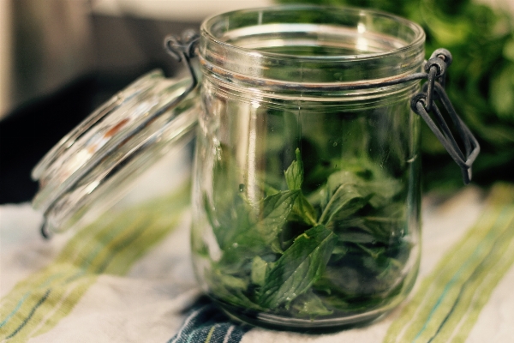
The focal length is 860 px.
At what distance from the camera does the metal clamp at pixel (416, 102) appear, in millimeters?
It's about 343 millimeters away.
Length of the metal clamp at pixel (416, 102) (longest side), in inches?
My estimate is 5.2 inches.
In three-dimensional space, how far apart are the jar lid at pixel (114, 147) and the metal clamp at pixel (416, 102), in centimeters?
They're about 12.9 centimeters apart.
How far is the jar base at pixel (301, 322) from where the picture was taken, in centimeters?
It's 35.3 centimeters away.
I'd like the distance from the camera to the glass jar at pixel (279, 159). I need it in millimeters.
Estimated at 340 millimeters.
